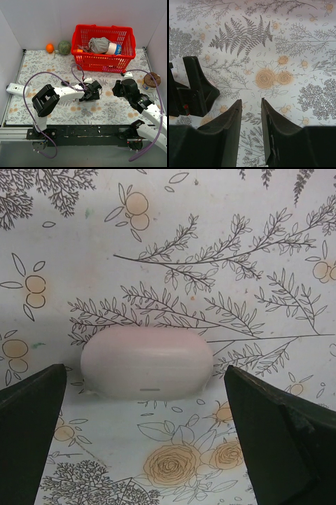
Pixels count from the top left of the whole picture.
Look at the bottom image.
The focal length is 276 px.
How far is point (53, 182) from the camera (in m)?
0.117
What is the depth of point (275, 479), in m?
0.094
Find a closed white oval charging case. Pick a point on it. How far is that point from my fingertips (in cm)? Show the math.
Where the fingertips would meet: pixel (145, 372), depth ≈ 14.9 cm
Closed white oval charging case: pixel (146, 361), depth ≈ 13.0 cm
Forward = object depth - fingertip depth = 13.0 - 14.9 = -1.9 cm
Right of the fingertips ≈ 0.1 cm
Down from the fingertips ≈ -0.7 cm
Total distance = √(forward² + right² + down²) = √((-1.9)² + 0.1² + (-0.7)²) = 2.0 cm
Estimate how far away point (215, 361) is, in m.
0.162
